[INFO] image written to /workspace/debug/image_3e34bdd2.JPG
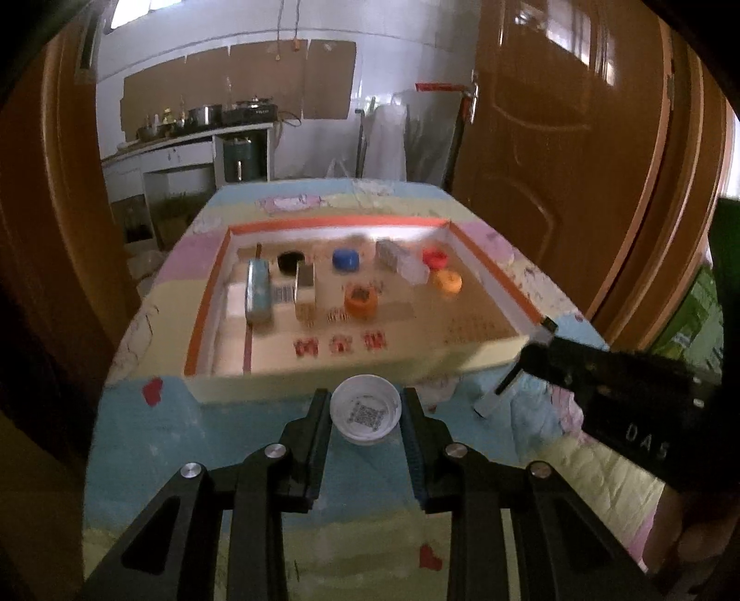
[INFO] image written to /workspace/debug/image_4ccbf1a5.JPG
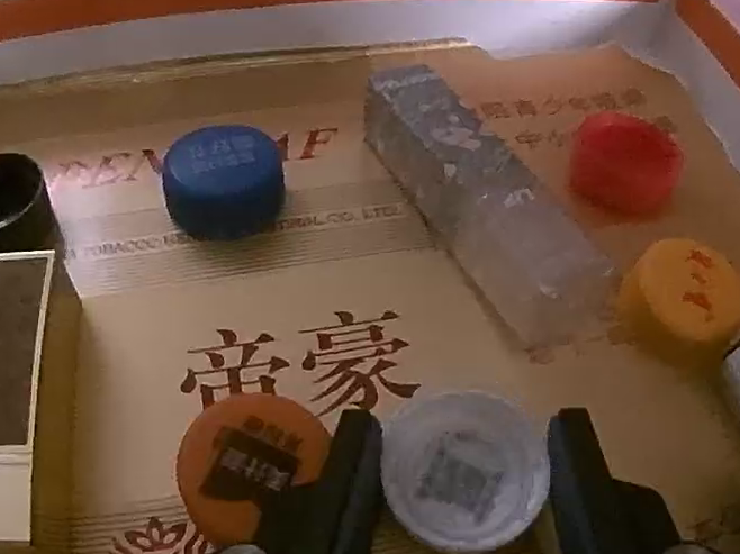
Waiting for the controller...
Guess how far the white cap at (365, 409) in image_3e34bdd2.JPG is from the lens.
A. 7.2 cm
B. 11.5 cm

B. 11.5 cm

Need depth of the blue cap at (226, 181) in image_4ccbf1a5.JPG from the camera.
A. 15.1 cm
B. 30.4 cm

A. 15.1 cm

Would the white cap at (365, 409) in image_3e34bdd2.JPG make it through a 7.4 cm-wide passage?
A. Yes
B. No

A. Yes

